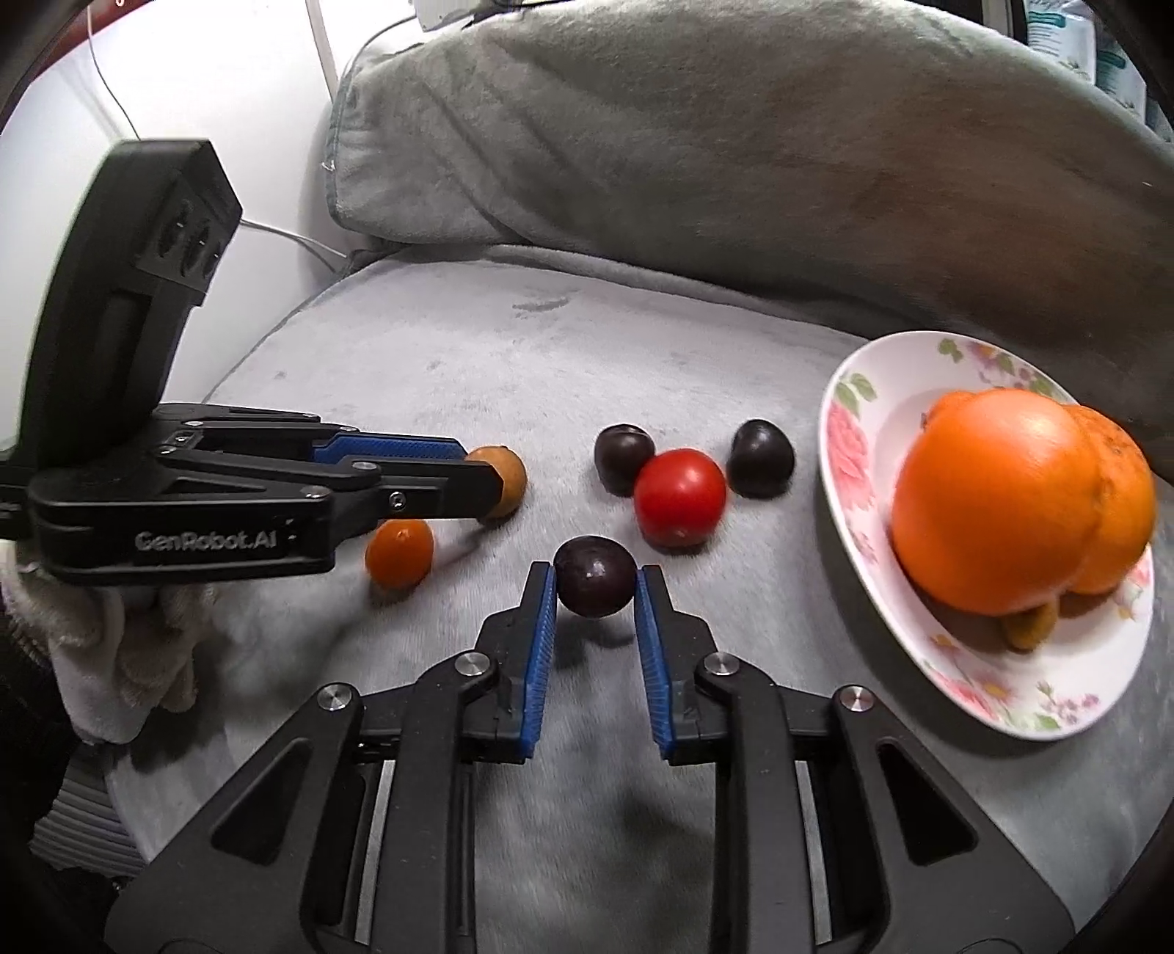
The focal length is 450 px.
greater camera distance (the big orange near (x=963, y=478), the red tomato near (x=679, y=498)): the red tomato
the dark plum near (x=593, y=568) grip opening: 0.021 m
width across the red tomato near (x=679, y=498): 0.030 m
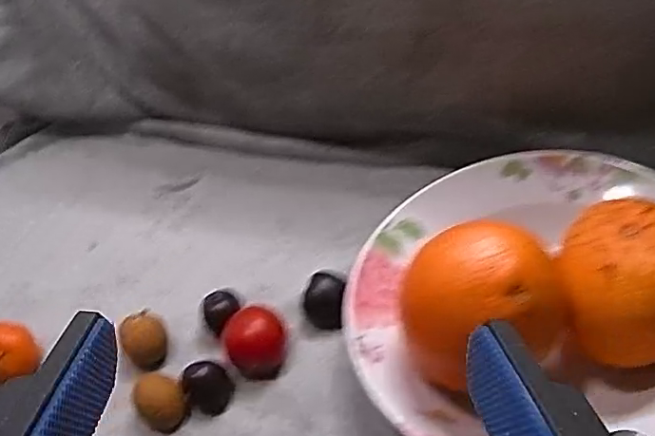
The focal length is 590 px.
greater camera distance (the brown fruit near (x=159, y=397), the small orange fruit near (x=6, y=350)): the small orange fruit
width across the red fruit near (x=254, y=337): 0.030 m
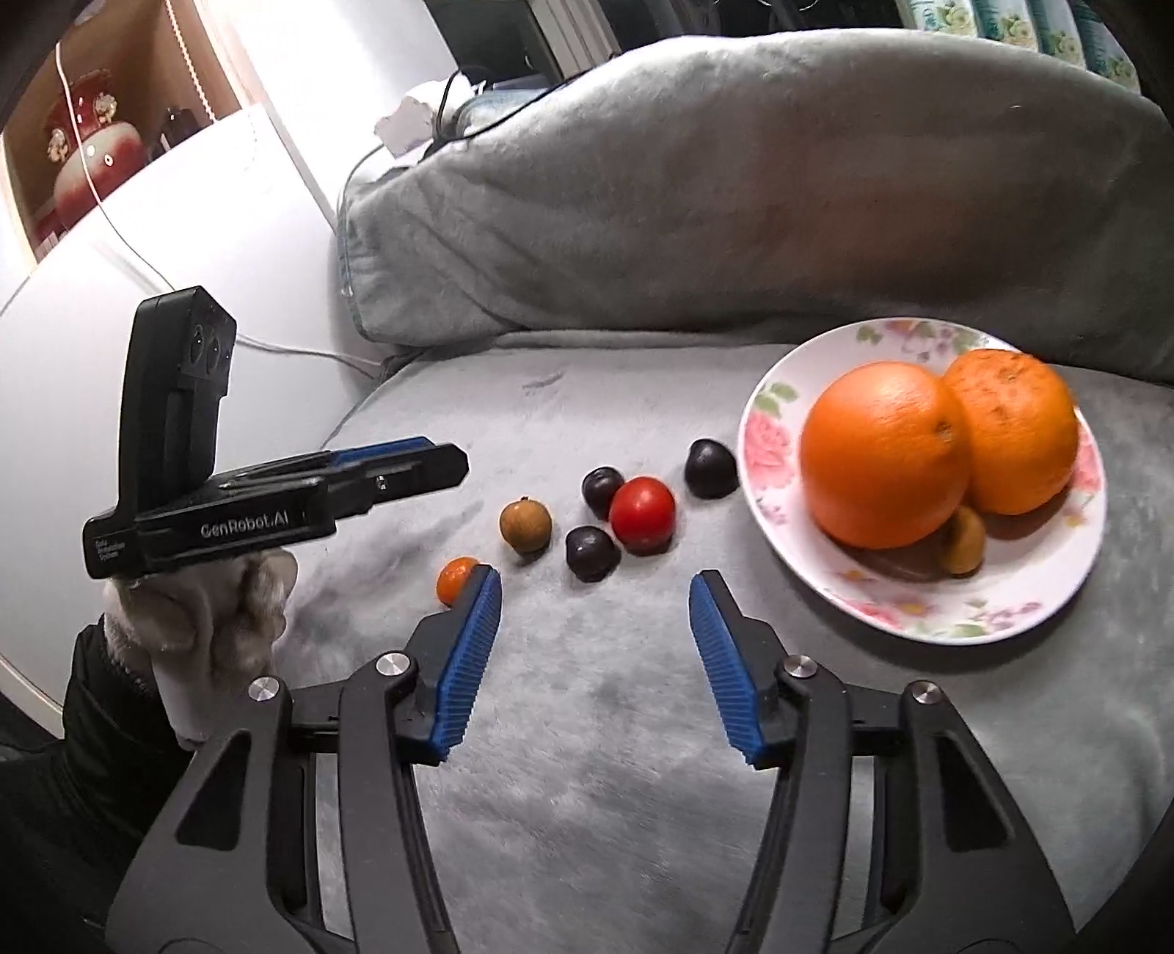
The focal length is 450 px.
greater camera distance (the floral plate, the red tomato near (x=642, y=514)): the red tomato
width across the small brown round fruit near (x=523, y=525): 0.026 m
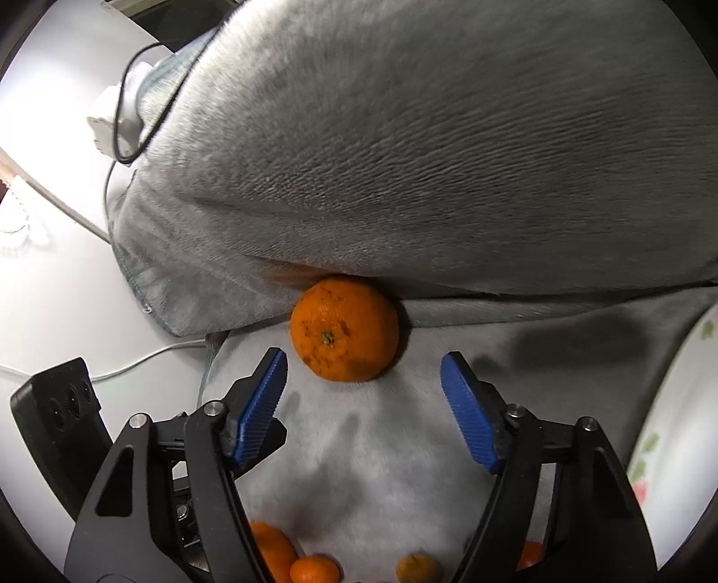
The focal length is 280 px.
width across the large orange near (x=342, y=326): 0.072 m
